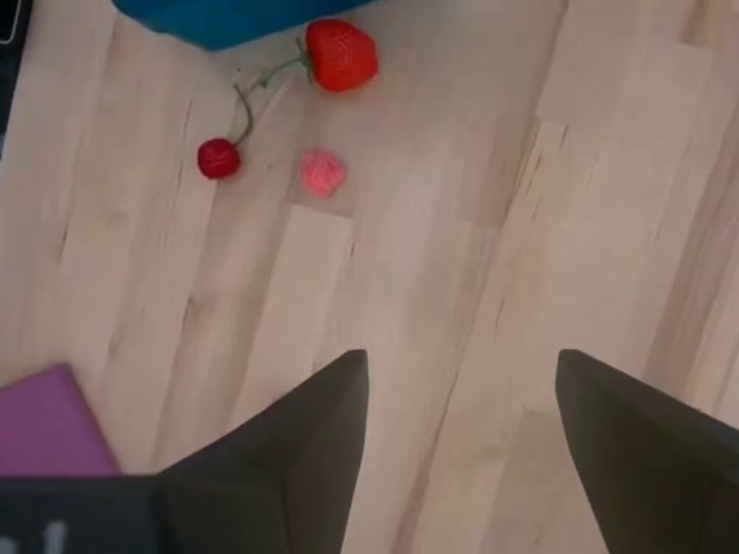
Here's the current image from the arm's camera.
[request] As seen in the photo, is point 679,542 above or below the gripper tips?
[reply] below
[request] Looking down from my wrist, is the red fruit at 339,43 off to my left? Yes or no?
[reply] yes
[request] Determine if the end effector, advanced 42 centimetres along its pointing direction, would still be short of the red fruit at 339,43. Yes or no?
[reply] no
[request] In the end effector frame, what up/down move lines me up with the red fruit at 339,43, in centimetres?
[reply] up: 8.2 centimetres
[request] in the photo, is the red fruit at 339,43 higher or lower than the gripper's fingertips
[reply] higher
